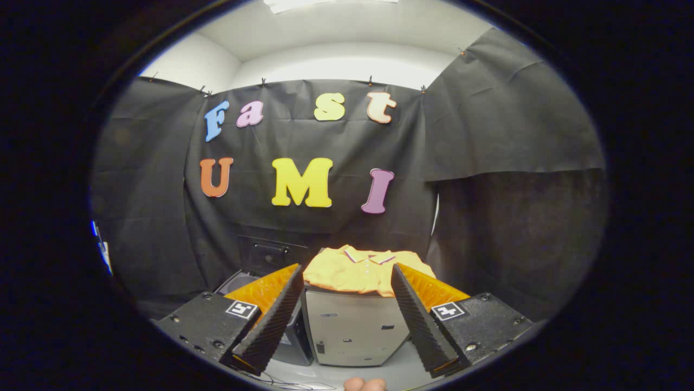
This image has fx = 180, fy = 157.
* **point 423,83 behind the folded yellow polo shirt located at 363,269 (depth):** 46.5 cm
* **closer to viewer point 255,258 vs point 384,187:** point 255,258
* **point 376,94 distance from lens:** 95.1 cm
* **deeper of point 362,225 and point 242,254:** point 362,225
